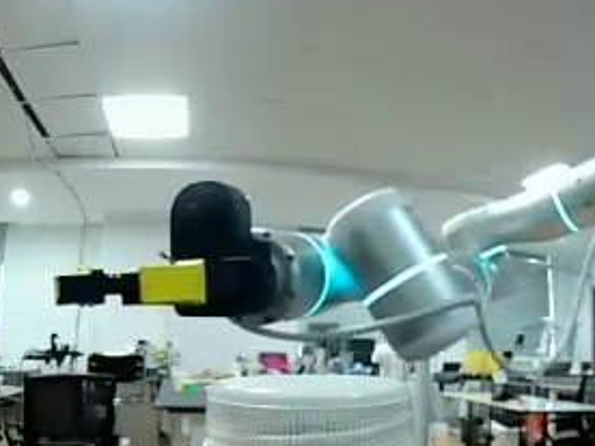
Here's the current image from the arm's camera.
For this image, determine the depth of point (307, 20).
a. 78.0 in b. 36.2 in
a
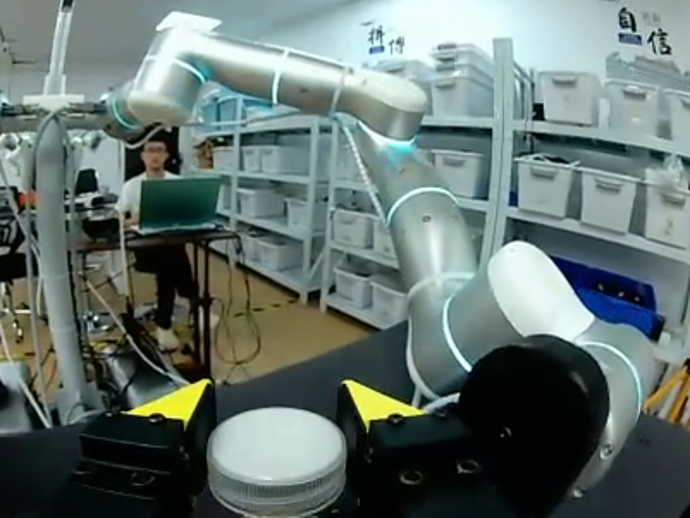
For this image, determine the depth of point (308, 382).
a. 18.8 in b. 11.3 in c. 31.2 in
a
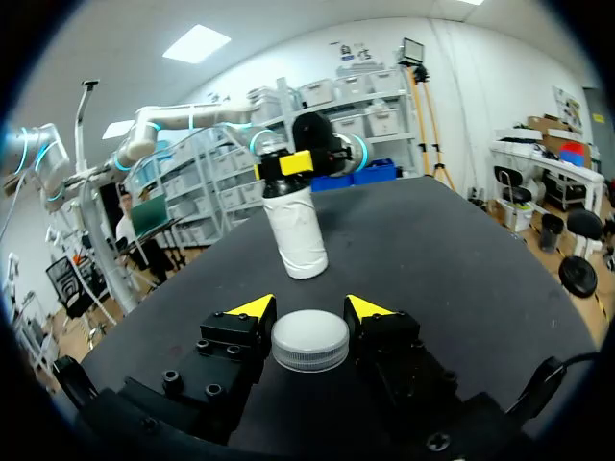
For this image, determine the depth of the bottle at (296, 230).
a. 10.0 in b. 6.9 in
a
